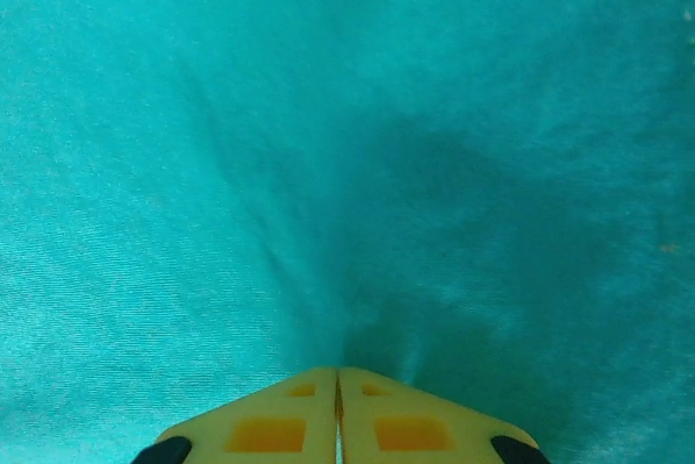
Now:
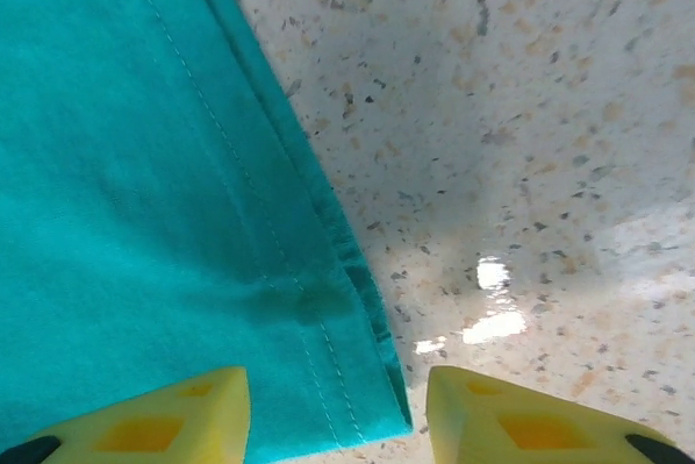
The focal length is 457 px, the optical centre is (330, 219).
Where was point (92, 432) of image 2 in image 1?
on the gripper
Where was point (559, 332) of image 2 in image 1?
out of view
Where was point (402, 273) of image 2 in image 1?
out of view
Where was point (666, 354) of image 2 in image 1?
out of view
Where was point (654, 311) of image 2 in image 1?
out of view
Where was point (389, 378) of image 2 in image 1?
out of view
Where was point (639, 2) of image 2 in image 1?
out of view
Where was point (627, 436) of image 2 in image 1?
on the gripper
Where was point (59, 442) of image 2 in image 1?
on the gripper
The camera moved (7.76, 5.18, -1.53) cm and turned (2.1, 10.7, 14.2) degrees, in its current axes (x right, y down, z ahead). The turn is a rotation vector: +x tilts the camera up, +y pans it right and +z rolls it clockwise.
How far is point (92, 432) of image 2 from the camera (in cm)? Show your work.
Same point in image 1: it moves with the camera, so can't triangulate
Estimated depth ≈ 6.6 cm
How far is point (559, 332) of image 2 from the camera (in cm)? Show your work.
Same point in image 1: out of view, so can't triangulate
Estimated depth ≈ 11.1 cm
